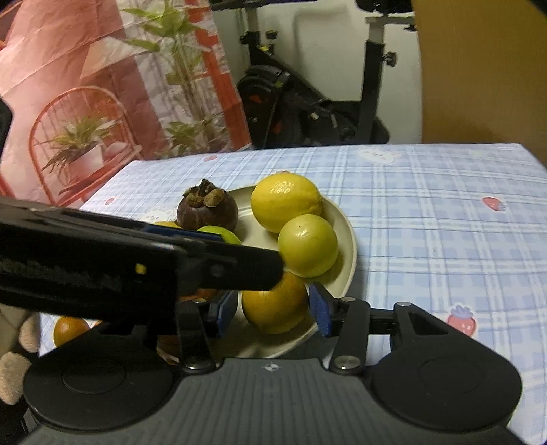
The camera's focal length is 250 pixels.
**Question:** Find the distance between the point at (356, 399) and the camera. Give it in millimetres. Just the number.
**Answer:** 41

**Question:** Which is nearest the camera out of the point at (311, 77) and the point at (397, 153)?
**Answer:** point at (397, 153)

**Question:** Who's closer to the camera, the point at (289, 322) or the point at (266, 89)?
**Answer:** point at (289, 322)

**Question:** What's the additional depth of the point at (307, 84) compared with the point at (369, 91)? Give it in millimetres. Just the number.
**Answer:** 165

